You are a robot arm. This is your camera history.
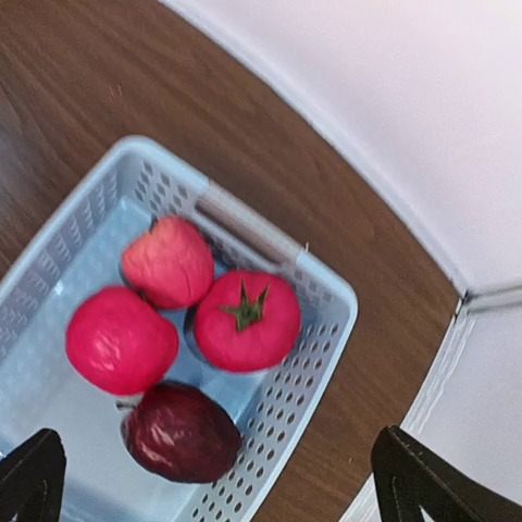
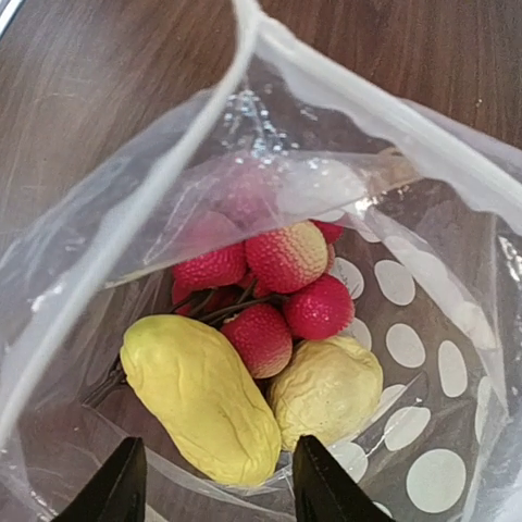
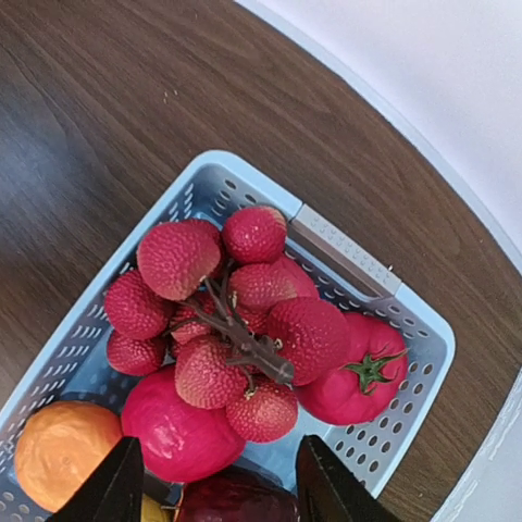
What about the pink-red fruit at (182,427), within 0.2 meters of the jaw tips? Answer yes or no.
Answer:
Yes.
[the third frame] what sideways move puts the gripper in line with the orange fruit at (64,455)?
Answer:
About 0.091 meters left.
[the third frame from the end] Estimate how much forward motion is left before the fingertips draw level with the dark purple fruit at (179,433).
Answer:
That'd be 0.088 meters.
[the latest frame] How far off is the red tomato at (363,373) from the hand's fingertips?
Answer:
I'd put it at 0.149 meters.
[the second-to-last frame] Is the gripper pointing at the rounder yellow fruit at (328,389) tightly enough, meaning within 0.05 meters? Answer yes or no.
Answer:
No.
